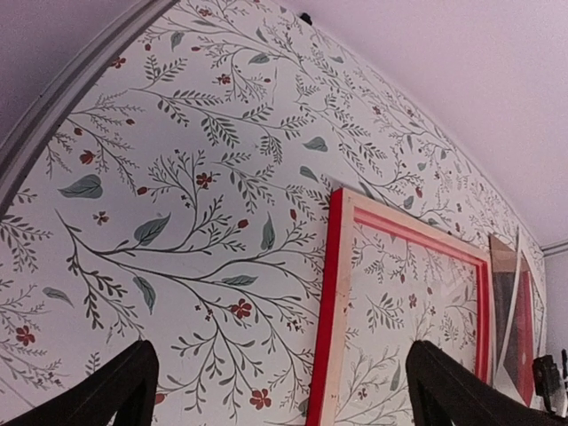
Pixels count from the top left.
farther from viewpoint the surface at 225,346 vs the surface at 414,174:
The surface at 414,174.
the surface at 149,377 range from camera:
8.6 cm.
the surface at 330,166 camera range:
31.3 cm.
